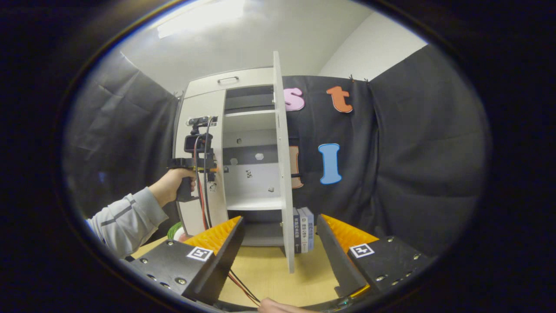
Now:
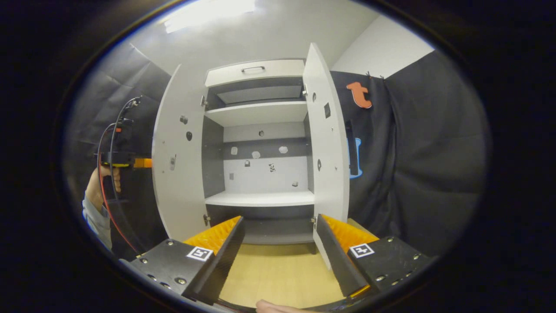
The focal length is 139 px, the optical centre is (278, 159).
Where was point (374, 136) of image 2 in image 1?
[354, 140]
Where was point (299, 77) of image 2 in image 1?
[271, 85]
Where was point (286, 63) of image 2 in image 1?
[260, 72]
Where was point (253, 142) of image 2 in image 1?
[231, 150]
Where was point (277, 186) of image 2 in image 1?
[254, 191]
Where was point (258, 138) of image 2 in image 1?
[236, 145]
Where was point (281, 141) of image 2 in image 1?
[257, 148]
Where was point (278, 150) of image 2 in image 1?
[254, 156]
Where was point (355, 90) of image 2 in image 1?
[336, 94]
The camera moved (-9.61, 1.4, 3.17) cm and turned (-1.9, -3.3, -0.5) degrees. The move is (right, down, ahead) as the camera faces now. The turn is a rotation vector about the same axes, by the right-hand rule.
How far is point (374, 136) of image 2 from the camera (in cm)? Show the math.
In image 1: (354, 140)
Lens distortion: too large to triangulate
Depth by eye ≈ 85.5 cm
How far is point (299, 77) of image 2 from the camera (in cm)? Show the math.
In image 1: (271, 85)
Lens distortion: too large to triangulate
Depth by eye ≈ 54.5 cm
